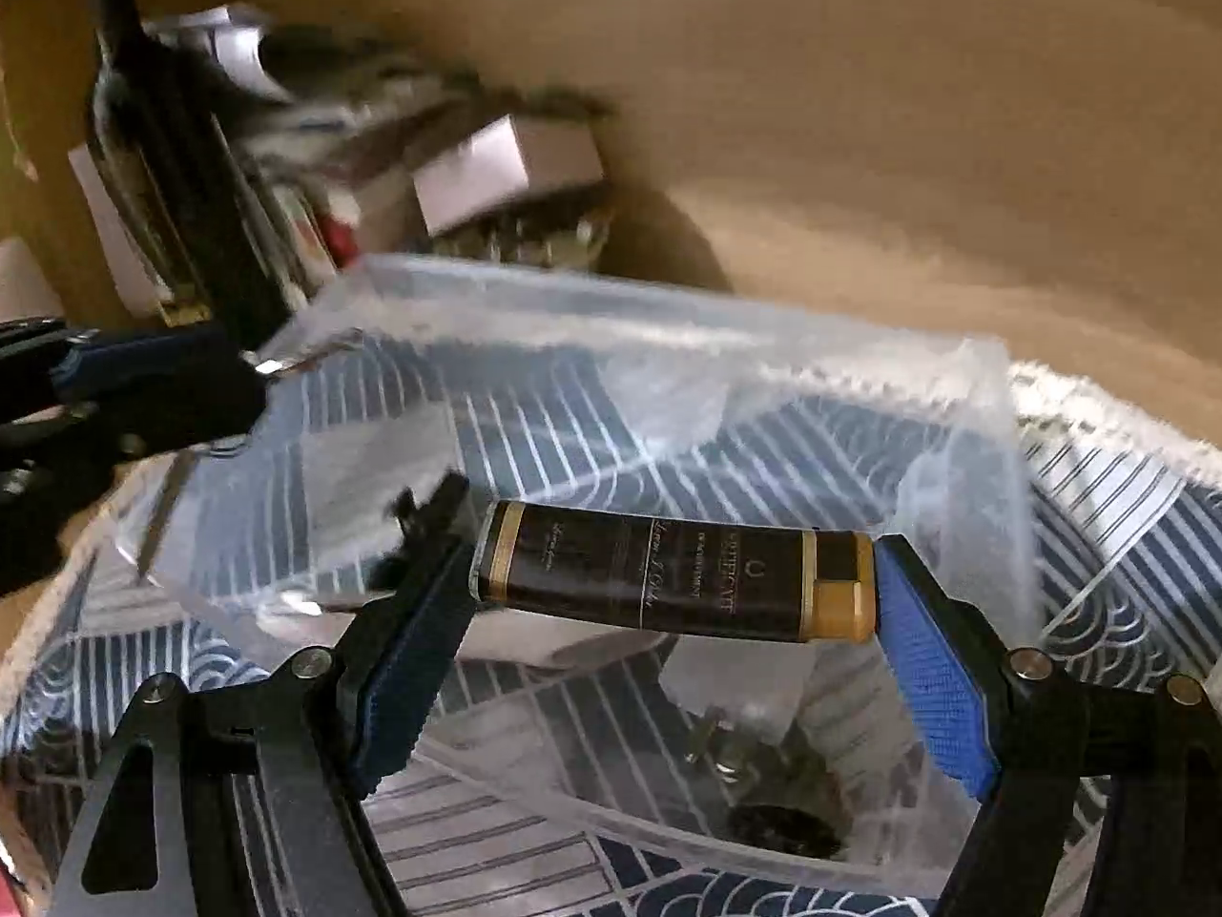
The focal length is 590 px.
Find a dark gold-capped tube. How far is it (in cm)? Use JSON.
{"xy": [674, 570], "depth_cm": 10.9}
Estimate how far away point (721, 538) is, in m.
0.113
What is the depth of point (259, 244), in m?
0.273
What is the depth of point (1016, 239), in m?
0.239
